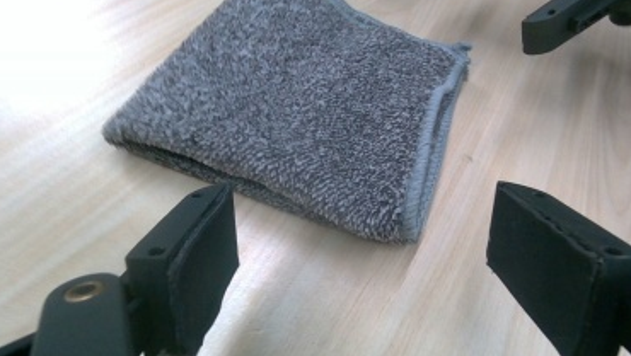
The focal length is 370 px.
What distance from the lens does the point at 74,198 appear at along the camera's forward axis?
0.499 feet

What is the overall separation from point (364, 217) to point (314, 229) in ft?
0.097

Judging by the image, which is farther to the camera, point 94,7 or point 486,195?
point 94,7

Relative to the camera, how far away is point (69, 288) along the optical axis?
64mm

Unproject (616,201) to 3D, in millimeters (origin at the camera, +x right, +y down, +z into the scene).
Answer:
(161, 13, 191)

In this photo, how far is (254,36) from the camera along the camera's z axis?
19.1 centimetres

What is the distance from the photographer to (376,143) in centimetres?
15.5

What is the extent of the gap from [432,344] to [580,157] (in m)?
0.149

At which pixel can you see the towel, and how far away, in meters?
(306, 97), 0.169 meters

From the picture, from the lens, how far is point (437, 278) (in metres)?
0.153

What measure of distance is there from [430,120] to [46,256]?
0.525 ft

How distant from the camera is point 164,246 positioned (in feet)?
0.227

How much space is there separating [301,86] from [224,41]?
47mm

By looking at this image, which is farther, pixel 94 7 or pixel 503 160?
pixel 94 7

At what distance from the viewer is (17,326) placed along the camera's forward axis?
12.4cm

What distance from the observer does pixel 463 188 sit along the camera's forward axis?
0.599ft

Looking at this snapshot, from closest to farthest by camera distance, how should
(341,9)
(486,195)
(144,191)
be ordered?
(144,191)
(486,195)
(341,9)

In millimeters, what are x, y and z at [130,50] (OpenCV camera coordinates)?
(-101, -70, 205)
